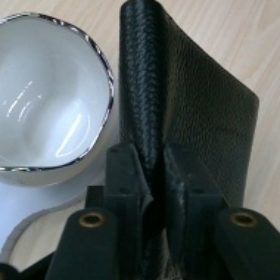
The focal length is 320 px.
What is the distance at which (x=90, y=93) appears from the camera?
29.4 centimetres

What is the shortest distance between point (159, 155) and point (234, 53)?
252 mm

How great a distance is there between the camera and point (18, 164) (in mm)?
285

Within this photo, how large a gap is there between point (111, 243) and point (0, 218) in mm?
255

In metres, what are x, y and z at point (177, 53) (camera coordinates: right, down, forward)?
(0.016, -0.036, 0.137)

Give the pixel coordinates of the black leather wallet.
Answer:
(193, 102)

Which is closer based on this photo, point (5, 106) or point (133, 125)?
point (133, 125)

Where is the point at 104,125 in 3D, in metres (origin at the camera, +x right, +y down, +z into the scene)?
(-0.027, -0.010, 0.237)

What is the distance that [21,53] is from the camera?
0.267 meters

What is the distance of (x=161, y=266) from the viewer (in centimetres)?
9.7

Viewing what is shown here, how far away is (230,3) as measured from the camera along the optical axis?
0.350m

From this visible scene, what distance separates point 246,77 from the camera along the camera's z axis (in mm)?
317

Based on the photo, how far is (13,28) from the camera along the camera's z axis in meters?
0.247

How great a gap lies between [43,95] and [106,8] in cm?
13.6

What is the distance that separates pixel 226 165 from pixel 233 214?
11.7cm

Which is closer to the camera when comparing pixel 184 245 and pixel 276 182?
pixel 184 245

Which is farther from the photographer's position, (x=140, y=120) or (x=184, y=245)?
(x=140, y=120)

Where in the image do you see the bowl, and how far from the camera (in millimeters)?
[27, 105], 302 millimeters

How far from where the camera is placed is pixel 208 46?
1.097ft
